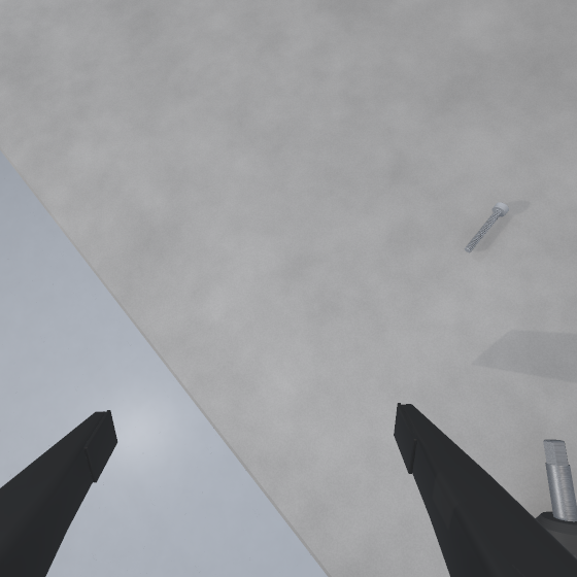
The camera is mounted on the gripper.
| the screwdriver lateral offset relative to the gripper | Right: 13.0 centimetres. |
| fingertip aim correction toward the bolt | Right: 13.1 centimetres, then up: 5.5 centimetres. |
| point (268, 347) lateral offset from jaws | Right: 0.2 centimetres. |
| the screwdriver distance along gripper axis | 0.8 centimetres. |
